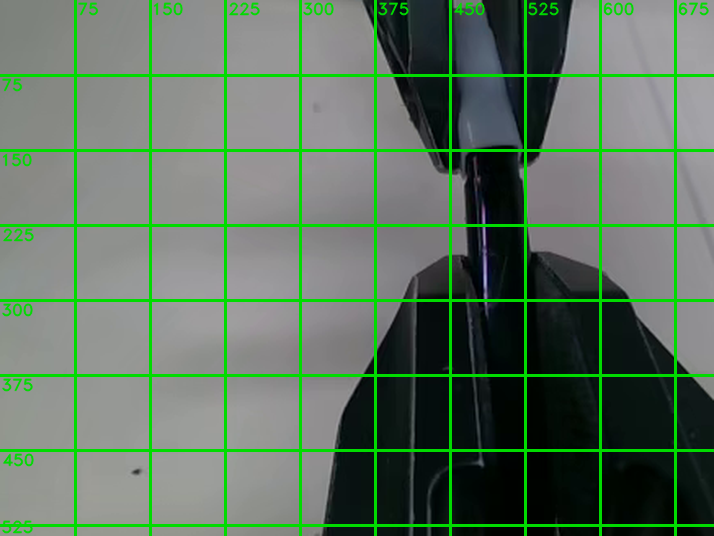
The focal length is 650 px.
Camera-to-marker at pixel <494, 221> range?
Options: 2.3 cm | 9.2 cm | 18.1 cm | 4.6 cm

9.2 cm

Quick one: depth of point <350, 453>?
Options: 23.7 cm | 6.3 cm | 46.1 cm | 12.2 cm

6.3 cm

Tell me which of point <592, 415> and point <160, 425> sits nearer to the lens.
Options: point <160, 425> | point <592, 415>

point <592, 415>

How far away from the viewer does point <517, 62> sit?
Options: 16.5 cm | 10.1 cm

10.1 cm

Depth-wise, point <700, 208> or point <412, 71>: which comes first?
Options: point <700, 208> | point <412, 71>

point <412, 71>

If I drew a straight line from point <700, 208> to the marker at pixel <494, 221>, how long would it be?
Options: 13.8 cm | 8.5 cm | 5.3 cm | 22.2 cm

22.2 cm

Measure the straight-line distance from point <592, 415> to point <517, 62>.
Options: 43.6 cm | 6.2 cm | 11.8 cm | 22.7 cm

6.2 cm

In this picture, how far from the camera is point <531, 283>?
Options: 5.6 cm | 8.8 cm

8.8 cm

